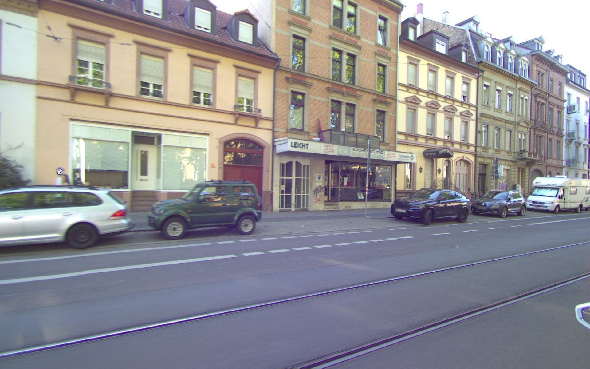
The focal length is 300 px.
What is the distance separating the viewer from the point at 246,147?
55.5 feet

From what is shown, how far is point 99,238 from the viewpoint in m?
8.51

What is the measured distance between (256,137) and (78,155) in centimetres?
820

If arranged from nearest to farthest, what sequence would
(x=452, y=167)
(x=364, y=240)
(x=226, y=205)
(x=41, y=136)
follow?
(x=364, y=240) → (x=226, y=205) → (x=41, y=136) → (x=452, y=167)

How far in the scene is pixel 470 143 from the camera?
2851cm

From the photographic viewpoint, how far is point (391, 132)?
22.8 metres

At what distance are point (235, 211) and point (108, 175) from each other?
7.94 meters

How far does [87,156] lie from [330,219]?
35.3ft

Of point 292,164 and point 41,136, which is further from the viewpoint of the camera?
point 292,164

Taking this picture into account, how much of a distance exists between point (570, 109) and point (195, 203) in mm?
51021

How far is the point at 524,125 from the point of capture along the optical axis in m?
33.8

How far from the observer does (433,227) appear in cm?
1207

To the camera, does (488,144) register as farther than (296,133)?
Yes

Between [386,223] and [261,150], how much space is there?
7964 mm

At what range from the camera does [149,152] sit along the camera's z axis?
15.0 meters

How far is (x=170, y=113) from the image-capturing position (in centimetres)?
1444

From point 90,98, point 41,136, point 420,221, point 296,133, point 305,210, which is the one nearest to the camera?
point 41,136

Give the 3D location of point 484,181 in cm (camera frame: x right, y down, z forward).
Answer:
(1864, -48, 3013)

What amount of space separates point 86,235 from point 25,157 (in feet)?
23.4

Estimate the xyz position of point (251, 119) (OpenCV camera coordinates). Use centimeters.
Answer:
(-254, -357, 1671)

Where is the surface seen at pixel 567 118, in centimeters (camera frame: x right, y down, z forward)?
(3645, -878, 4086)

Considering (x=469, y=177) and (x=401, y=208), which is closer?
(x=401, y=208)

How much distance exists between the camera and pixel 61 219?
286 inches
